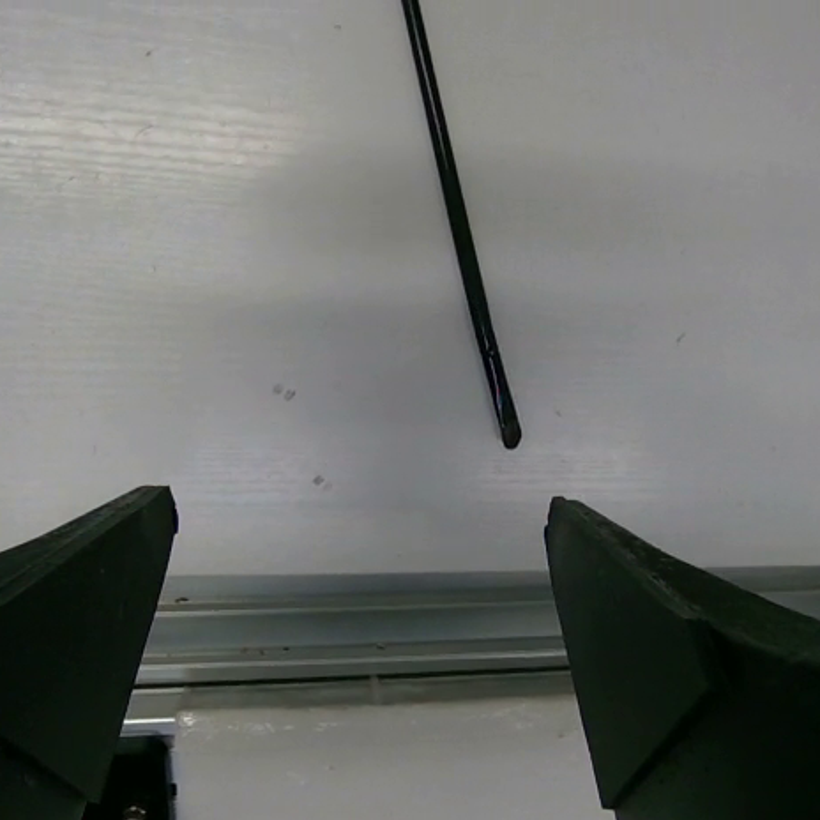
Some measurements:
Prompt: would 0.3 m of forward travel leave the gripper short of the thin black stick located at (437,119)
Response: No

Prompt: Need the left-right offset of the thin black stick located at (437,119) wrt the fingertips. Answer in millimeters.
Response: 24 mm to the right

